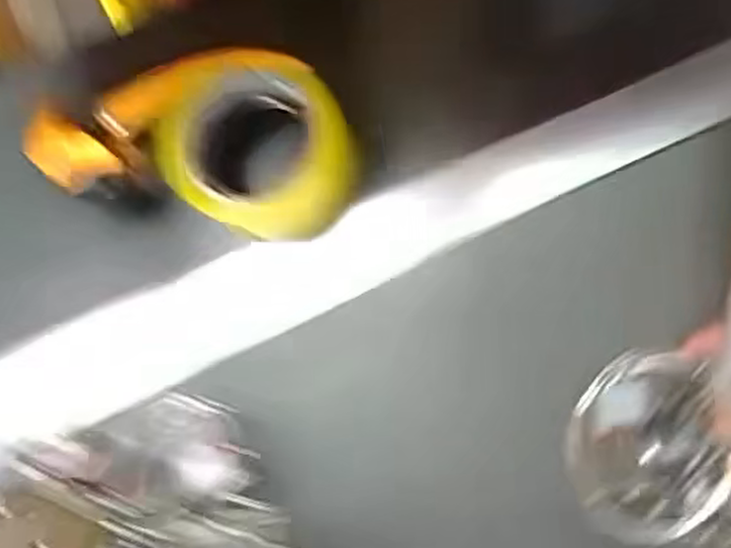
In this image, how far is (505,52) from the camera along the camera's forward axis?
0.528 metres

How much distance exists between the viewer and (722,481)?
0.968 feet

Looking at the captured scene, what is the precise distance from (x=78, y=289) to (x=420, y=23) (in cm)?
54.7

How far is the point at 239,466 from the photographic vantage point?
17.83 inches

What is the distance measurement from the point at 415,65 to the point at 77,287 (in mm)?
530

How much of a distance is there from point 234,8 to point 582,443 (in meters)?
0.386

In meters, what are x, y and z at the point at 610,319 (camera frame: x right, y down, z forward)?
(0.175, 0.031, 0.500)

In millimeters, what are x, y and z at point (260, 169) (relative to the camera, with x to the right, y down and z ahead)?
(-60, -65, 457)

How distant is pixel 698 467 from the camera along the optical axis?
1.009 feet

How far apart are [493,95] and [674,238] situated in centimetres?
17.2

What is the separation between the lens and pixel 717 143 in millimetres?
455

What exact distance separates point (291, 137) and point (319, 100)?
2.9 cm

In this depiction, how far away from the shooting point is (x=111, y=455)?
0.460m

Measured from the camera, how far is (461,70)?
54.1 cm

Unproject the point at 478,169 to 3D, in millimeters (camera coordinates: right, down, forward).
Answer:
(83, -75, 510)

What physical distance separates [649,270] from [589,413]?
169 millimetres

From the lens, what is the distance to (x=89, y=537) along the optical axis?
431 mm

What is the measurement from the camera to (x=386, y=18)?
54.5 cm
